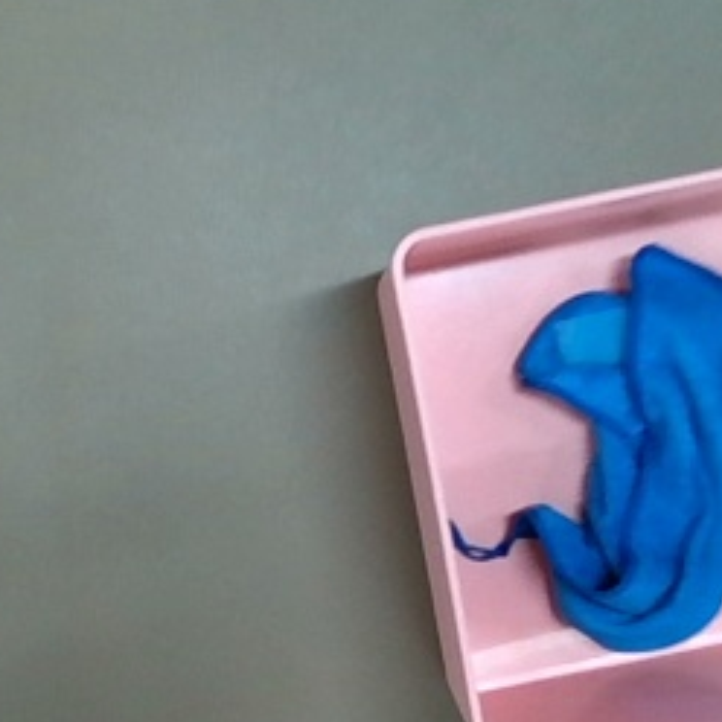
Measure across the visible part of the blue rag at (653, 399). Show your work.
Physical span ≈ 17.8 cm
Edges: (566, 617), (706, 269)
Span in pixels = sqrt((706 - 566)^2 + (617 - 269)^2) = 375 px
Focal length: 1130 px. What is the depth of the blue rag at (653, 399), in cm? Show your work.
Distance = focal length * physical span / span in pixels = 1130 * 17.8 / 375 = 53.6 cm
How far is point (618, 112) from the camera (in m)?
0.533
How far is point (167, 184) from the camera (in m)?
0.538
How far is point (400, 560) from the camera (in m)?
0.568
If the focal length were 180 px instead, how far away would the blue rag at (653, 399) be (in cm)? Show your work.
Distance = focal length * physical span / span in pixels = 180 * 17.8 / 375 = 8.5 cm
